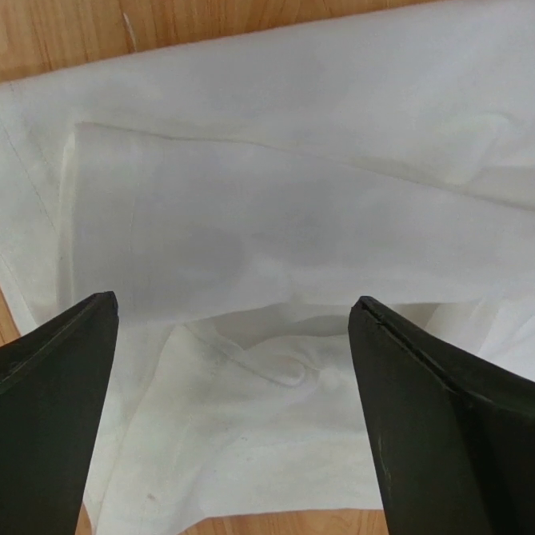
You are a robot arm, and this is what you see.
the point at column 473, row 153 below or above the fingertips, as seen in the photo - Above.
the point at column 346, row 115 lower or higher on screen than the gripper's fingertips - Higher.
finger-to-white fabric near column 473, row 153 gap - 11cm.
